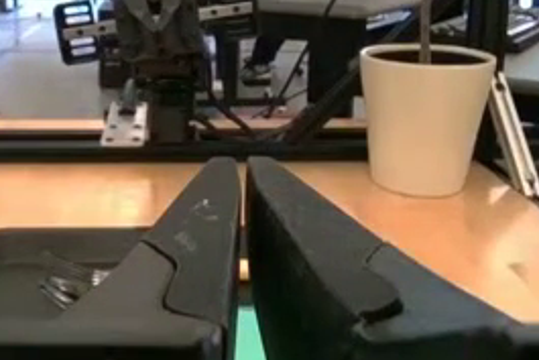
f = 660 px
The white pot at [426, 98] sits 63.2 centimetres from the camera.
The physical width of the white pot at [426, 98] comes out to 10.7 centimetres.
